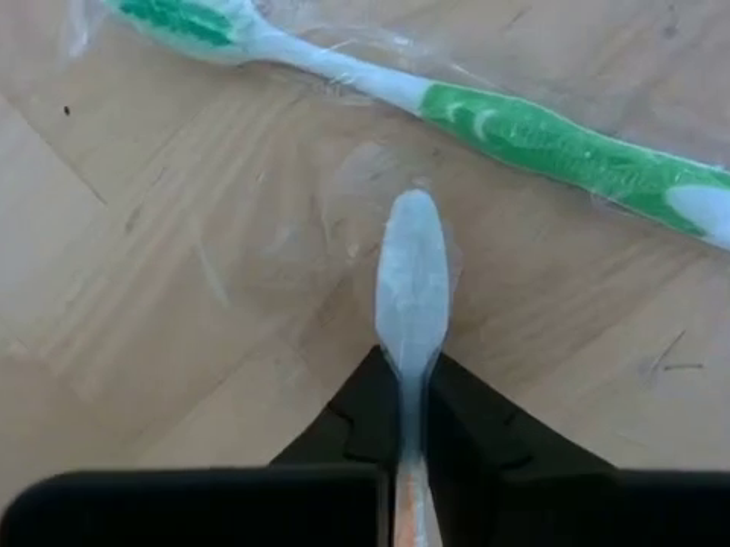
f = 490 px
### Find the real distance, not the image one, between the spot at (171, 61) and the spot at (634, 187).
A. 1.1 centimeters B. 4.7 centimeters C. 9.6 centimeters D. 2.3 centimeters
C

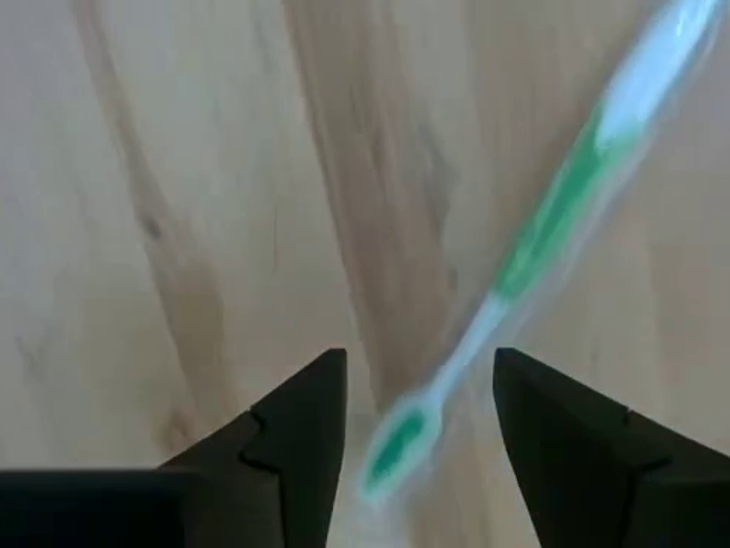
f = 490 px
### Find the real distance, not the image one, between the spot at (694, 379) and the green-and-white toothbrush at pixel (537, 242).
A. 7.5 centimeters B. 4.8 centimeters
A

